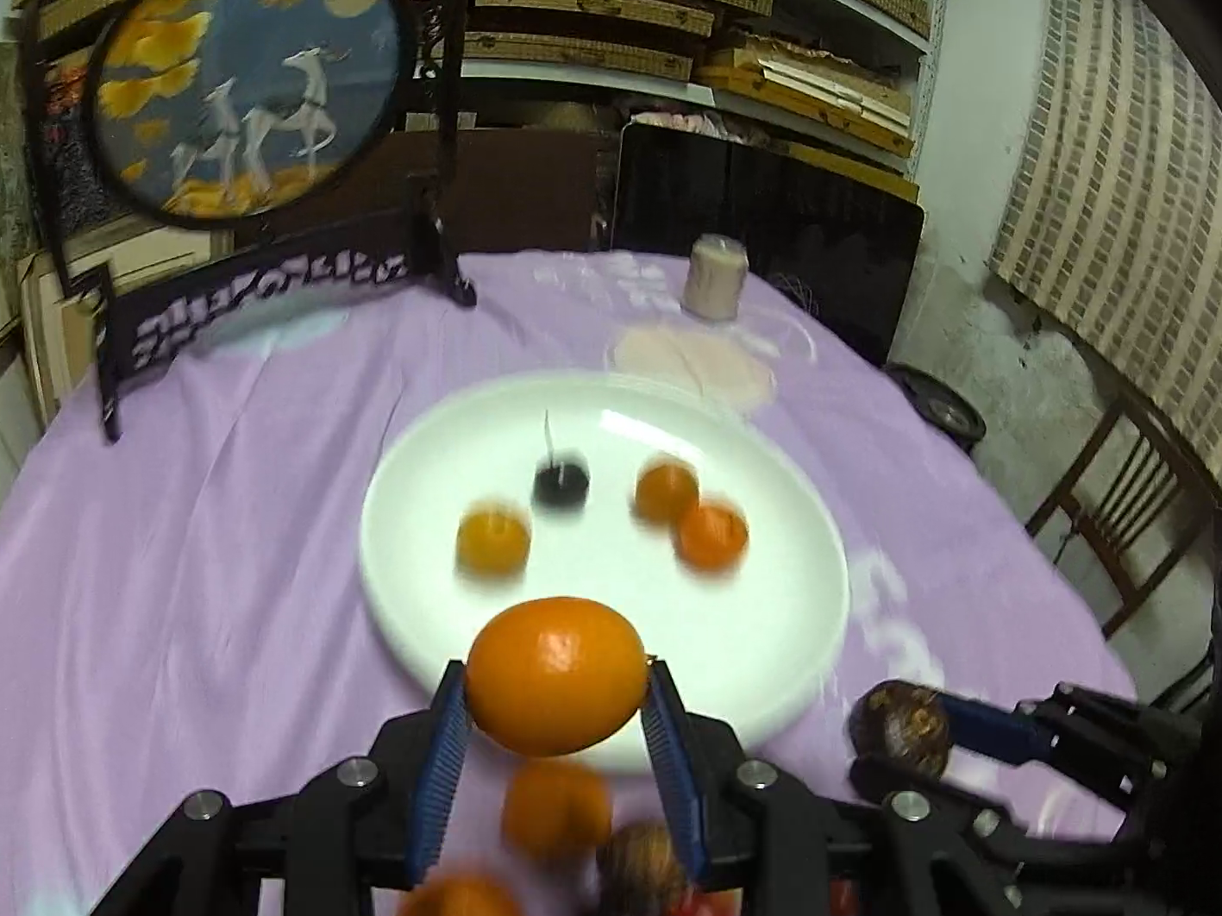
Looking at the orange @ (556, 669) and the purple cloth, the one further back is the purple cloth.
In reality, the orange @ (556, 669) is 4 cm wide.
The white plate @ (748, 646) and the orange @ (556, 669) sit about 18 cm from each other.
